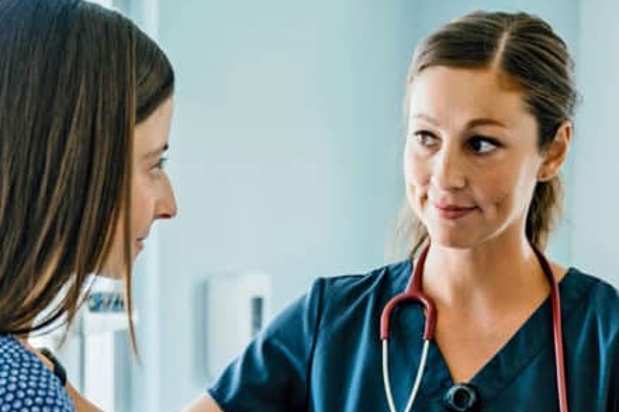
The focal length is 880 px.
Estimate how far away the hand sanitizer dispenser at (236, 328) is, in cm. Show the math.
Edge pixels: (216, 274), (214, 378)
Real span ~ 20.7 cm
Span in the image = sqrt((216 - 214)**2 + (378 - 274)**2) = 104 px
Distance from the camera = focal length * real span / span in the image = 880 * 20.7 / 104 = 175.2 cm
